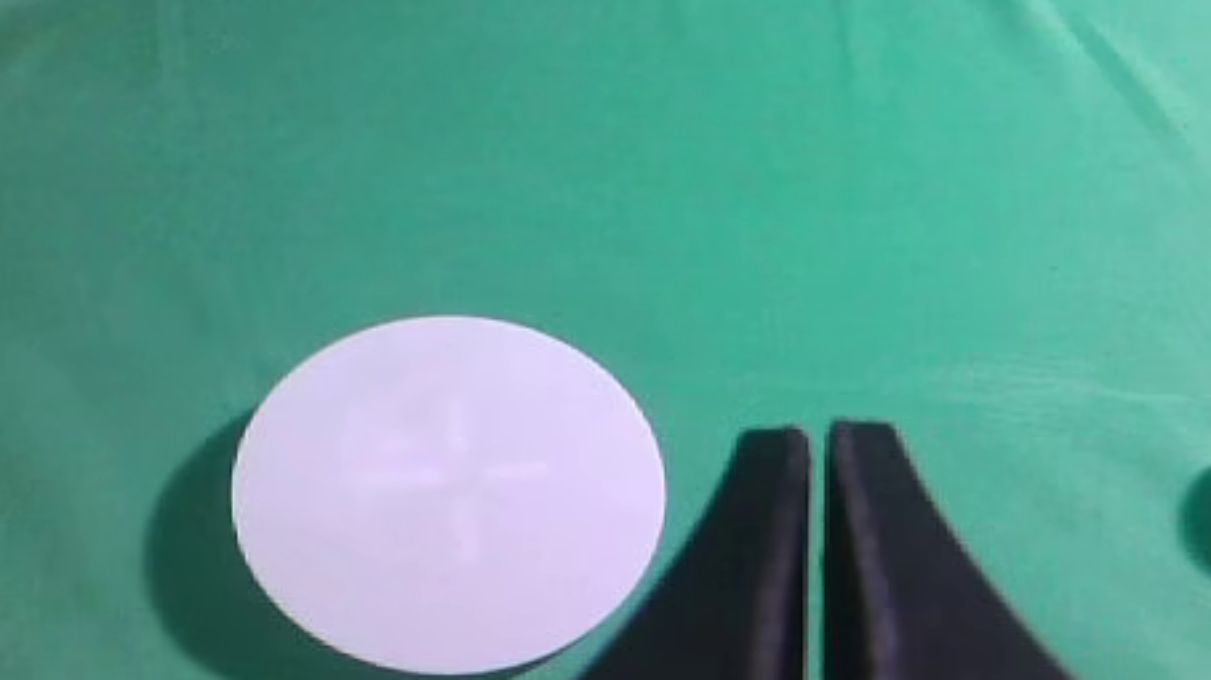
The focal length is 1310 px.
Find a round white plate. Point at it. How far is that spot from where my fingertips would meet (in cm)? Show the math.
Where the fingertips would meet: at (827, 525), depth ≈ 12.0 cm
Round white plate: at (449, 484), depth ≈ 37.0 cm
Ahead = object depth - fingertip depth = 37.0 - 12.0 = 25.0 cm
Right of the fingertips ≈ -10.1 cm
Down from the fingertips ≈ 5.4 cm
Distance = √(ahead² + right² + down²) = √(25.0² + (-10.1)² + 5.4²) = 27.5 cm
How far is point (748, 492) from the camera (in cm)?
10.1
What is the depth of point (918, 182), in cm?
52.2
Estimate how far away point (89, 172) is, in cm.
45.8
